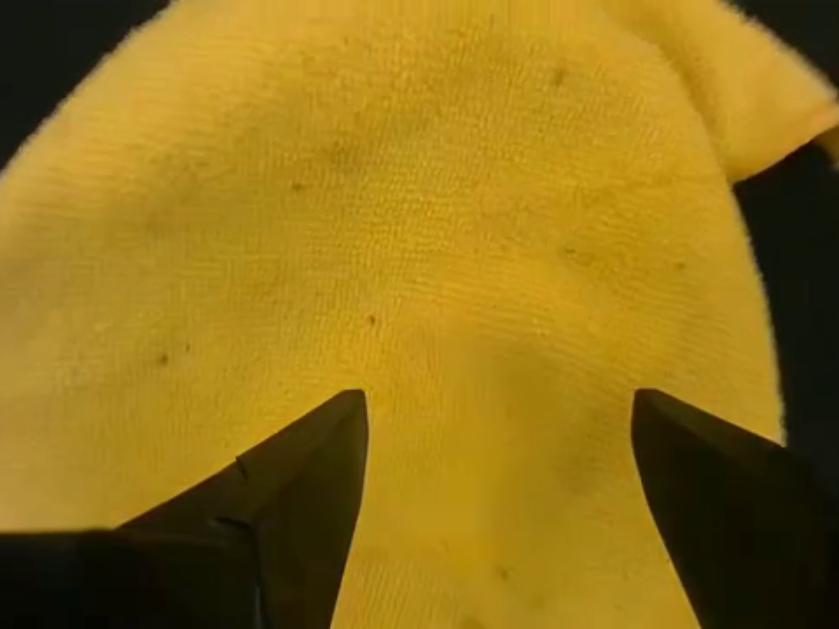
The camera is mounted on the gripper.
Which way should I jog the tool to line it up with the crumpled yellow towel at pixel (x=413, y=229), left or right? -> Left.
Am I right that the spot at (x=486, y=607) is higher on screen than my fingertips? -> No.
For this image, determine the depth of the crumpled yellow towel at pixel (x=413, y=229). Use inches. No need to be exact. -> ~5 inches.
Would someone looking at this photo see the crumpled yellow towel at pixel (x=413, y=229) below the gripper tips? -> No.
